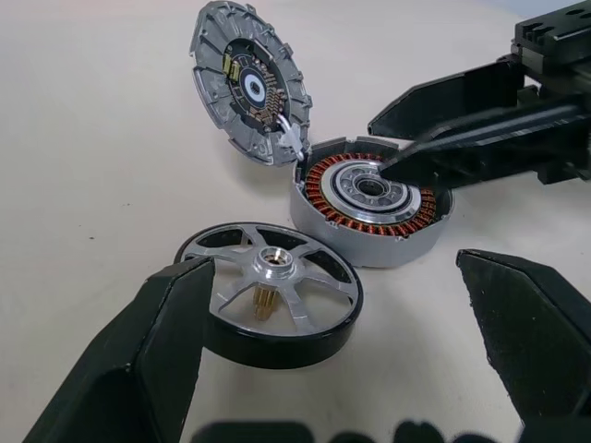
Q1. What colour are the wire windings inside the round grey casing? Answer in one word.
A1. Orange

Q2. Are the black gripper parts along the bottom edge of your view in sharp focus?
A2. No, the black parts along the bottom edge look blurry.

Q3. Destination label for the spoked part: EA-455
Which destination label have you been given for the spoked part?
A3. The destination label for the spoked part is EA-455.

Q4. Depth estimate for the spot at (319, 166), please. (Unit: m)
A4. Approximately 0.213 metres.

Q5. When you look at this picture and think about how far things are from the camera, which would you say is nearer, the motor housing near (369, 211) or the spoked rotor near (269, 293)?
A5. The spoked rotor.

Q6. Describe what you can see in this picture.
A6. Parts of a disassembled motor, including a spoked wheel-like piece, a round casing with wire coils and a grey cover, lie on a pale surface among black gripper fingers.

